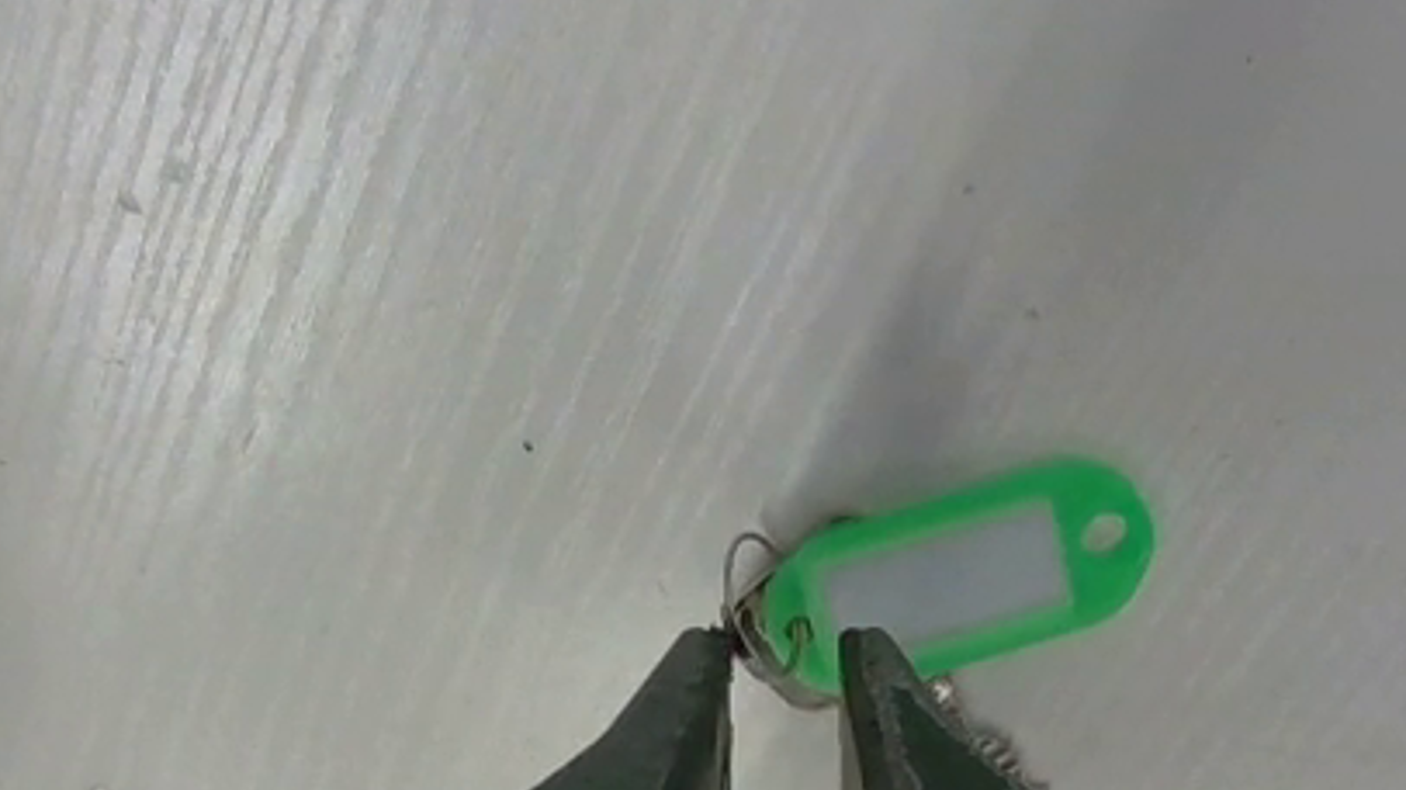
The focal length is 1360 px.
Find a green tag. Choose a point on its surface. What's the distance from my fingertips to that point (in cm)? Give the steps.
Where the fingertips would meet: pixel (786, 653), depth ≈ 14.9 cm
Green tag: pixel (1016, 563), depth ≈ 16.6 cm
Forward = object depth − fingertip depth = 16.6 − 14.9 = 1.7 cm
Right of the fingertips ≈ 2.8 cm
Down from the fingertips ≈ -0.9 cm
Straight-line distance = √(forward² + right² + down²) = √(1.7² + 2.8² + (-0.9)²) = 3.4 cm
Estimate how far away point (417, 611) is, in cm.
16.6
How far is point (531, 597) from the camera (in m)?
0.17
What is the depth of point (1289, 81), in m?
0.15
